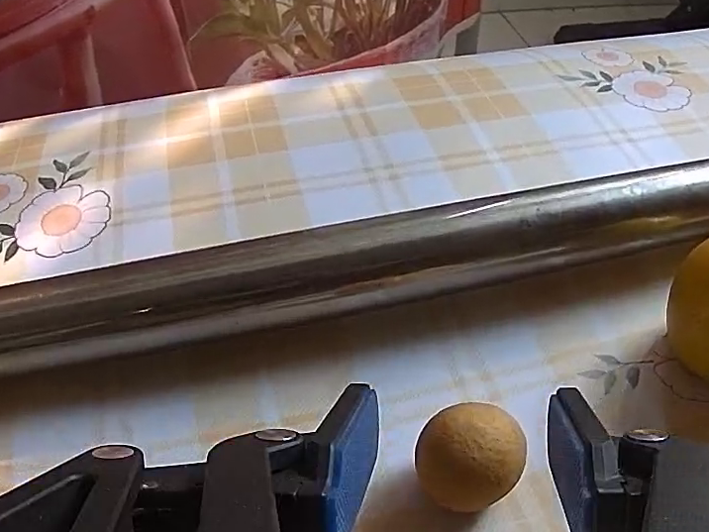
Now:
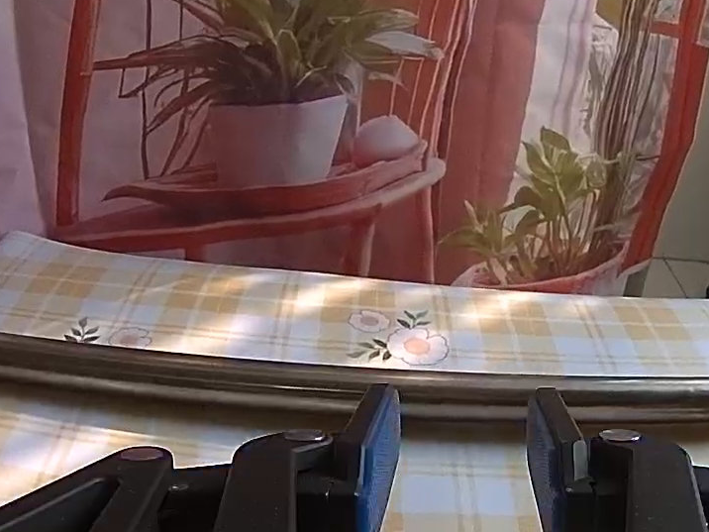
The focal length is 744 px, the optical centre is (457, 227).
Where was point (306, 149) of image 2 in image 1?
out of view
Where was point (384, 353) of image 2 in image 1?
[8, 247]
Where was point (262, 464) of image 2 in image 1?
on the gripper
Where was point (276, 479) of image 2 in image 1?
on the gripper
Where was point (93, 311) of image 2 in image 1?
out of view
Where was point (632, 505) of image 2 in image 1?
on the gripper
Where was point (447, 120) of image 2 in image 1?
out of view
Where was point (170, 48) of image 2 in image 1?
out of view
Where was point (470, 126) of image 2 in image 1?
out of view
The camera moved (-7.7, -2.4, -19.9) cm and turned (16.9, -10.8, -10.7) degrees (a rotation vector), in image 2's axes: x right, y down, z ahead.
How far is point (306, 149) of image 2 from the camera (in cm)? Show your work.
Same point in image 1: out of view, so can't triangulate
Depth by eye ≈ 68.6 cm
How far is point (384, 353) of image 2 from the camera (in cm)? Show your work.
Same point in image 1: (8, 247)
Lens distortion: too large to triangulate
Depth by eye ≈ 45.0 cm
